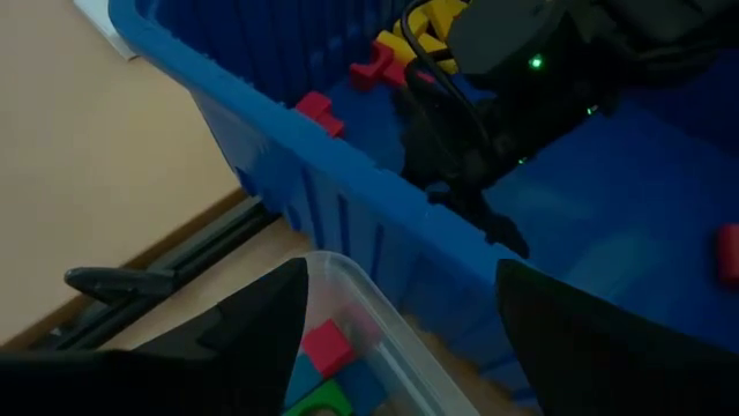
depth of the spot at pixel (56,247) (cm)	40.1
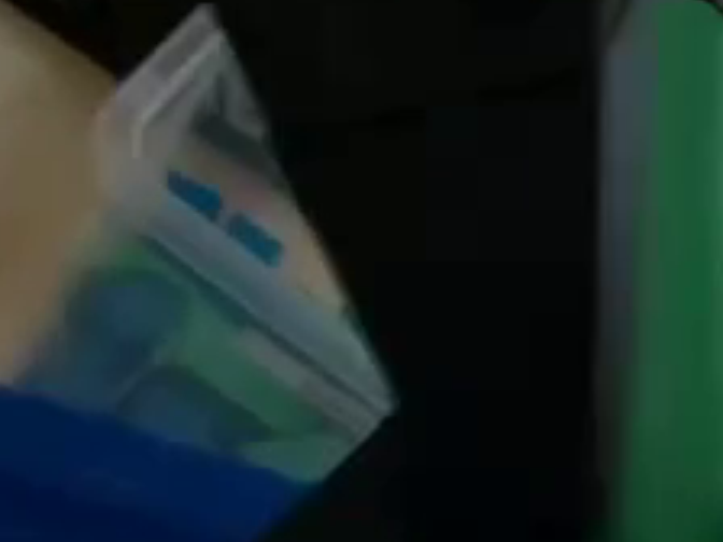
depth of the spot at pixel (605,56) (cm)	6.7
